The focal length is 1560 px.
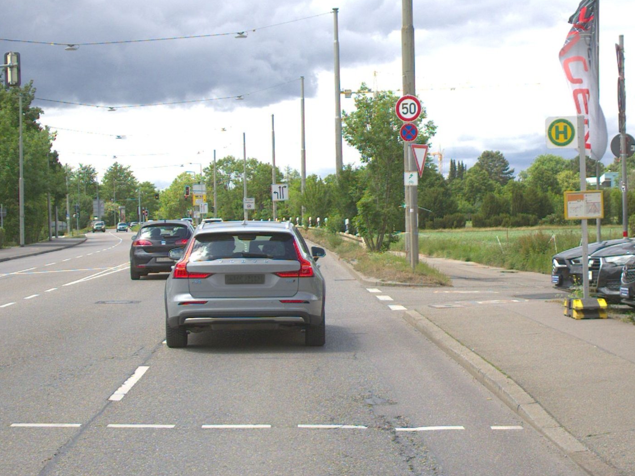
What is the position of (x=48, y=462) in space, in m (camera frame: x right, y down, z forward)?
(-1.73, 1.44, 10.02)

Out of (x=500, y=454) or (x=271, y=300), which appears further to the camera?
(x=271, y=300)

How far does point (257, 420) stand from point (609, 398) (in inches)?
108

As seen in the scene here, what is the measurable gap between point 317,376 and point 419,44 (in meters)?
21.4

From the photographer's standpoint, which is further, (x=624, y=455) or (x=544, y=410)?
(x=544, y=410)

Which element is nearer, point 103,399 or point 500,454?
point 500,454

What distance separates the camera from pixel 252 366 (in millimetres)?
16455

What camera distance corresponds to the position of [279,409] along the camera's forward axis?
12753 mm

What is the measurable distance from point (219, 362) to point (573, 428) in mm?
6437

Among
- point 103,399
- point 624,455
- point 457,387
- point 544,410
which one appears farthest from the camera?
point 457,387

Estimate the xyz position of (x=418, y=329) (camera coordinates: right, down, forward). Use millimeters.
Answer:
(1393, 1261, 21654)

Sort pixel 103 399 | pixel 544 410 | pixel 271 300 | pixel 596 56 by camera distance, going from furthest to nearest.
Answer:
pixel 596 56 → pixel 271 300 → pixel 103 399 → pixel 544 410

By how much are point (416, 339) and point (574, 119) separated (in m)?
3.38

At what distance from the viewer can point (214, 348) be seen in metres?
18.8

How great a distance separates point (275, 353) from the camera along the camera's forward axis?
17934mm

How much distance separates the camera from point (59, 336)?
20286mm

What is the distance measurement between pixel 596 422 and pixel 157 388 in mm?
4529

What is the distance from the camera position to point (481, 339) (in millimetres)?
18020

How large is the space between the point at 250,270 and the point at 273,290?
343 mm

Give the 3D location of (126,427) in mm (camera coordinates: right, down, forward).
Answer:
(-1415, 1397, 11529)

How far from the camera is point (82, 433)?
1122 centimetres

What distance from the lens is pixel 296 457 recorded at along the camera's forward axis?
10229 mm

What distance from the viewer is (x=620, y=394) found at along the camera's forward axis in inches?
490
